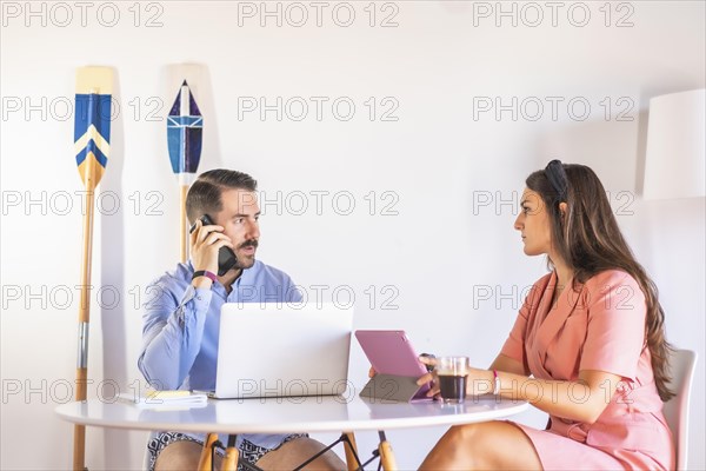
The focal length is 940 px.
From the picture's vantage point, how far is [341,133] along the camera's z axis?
3.41 metres

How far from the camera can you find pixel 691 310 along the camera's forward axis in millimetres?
3422

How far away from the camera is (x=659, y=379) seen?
2334mm

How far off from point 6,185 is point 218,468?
1584 mm

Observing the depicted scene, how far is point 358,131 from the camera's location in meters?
3.42

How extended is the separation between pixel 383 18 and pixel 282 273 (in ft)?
3.52

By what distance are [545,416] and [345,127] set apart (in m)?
1.28

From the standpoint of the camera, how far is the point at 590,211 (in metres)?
2.43

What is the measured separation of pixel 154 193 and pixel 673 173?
70.5 inches

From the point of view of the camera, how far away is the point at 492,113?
11.3 ft

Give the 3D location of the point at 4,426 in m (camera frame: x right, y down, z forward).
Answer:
(-1.24, 0.68, 3.34)

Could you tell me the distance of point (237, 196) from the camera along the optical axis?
2.85m

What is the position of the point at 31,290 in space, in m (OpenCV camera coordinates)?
(-1.14, 0.19, 3.34)

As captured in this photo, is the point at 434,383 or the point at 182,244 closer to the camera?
the point at 434,383

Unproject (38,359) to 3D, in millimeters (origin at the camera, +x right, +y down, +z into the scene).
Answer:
(-1120, 442, 3350)

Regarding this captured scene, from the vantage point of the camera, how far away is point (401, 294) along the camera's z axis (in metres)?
3.42

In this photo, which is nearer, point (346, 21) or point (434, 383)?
point (434, 383)

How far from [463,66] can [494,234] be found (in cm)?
63

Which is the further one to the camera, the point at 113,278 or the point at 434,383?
the point at 113,278

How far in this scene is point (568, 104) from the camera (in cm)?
346

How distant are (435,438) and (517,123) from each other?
1.19 meters
